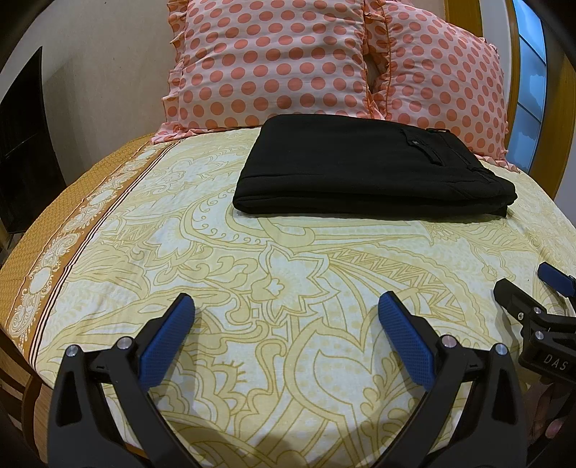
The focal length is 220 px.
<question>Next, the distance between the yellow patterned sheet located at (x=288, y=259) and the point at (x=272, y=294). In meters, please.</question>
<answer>Around 0.028 m.</answer>
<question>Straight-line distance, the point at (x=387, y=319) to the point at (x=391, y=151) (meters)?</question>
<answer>Around 0.214 m.</answer>
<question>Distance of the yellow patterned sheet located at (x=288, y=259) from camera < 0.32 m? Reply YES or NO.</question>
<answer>YES.</answer>
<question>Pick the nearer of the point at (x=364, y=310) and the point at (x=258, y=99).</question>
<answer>The point at (x=364, y=310).</answer>
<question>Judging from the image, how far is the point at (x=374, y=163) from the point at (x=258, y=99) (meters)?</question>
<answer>Around 0.280 m.</answer>
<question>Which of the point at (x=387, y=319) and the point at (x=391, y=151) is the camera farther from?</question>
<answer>The point at (x=391, y=151).</answer>
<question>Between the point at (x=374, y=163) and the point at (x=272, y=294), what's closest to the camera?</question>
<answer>The point at (x=272, y=294).</answer>
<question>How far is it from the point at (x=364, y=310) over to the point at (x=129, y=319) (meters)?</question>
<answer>Around 0.138 m.</answer>
